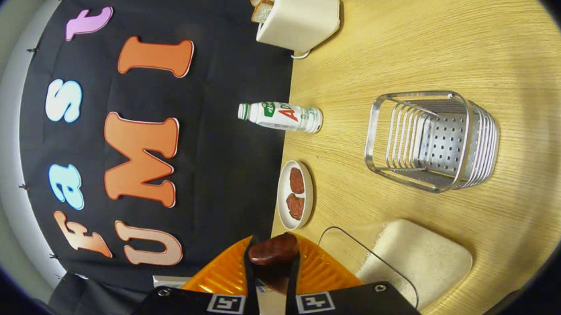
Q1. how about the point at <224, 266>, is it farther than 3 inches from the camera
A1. yep

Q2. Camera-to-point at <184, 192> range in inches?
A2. 29.4 inches

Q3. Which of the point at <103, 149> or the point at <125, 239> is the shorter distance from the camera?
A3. the point at <103, 149>

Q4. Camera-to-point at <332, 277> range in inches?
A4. 3.5 inches

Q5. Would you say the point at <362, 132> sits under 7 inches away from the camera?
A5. nope

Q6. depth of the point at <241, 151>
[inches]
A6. 30.5 inches

